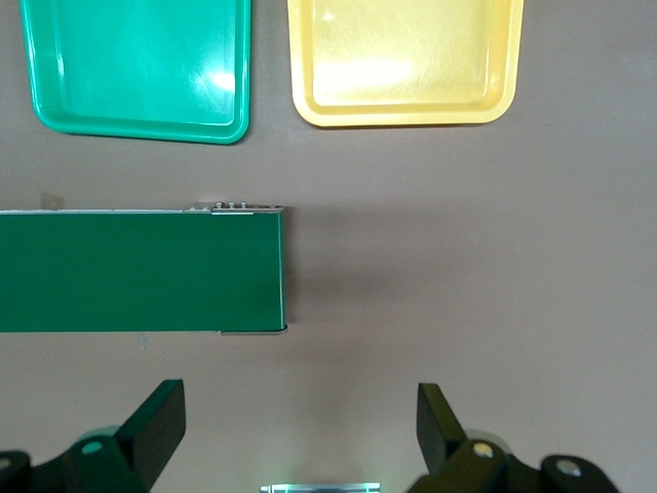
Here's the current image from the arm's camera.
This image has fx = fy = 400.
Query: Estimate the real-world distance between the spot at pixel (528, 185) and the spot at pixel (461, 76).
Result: Around 16.8 centimetres.
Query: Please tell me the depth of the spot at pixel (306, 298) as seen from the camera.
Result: Around 56.1 centimetres.
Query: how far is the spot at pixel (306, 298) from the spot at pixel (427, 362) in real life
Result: Around 20.7 centimetres.
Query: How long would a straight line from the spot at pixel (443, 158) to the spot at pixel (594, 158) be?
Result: Around 20.1 centimetres.
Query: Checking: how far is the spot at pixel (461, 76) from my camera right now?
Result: Around 48.8 centimetres.
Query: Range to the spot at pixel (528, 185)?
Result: Around 52.5 centimetres.
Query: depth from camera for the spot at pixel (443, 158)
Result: Around 51.4 centimetres.
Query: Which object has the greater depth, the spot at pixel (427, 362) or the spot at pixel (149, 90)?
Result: The spot at pixel (427, 362).
